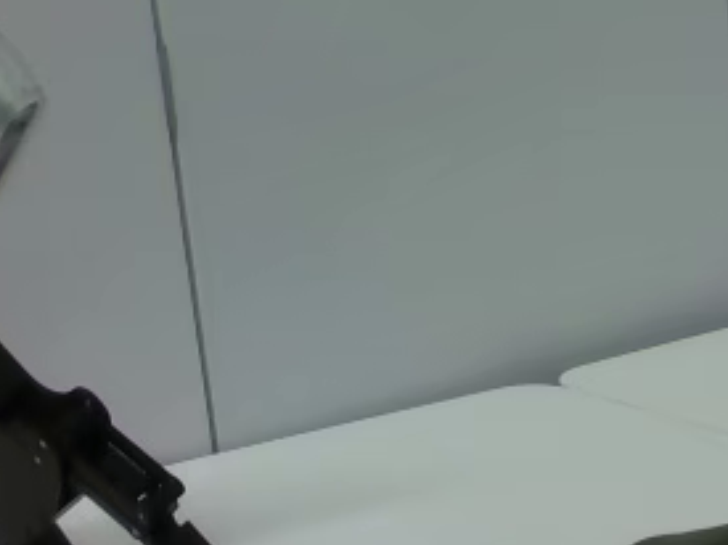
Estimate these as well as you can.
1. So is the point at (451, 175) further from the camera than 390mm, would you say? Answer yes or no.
Yes.
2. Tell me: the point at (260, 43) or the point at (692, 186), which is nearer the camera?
The point at (260, 43).
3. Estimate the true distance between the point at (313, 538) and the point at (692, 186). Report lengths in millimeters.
About 418mm.
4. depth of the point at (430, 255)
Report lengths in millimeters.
About 955mm.
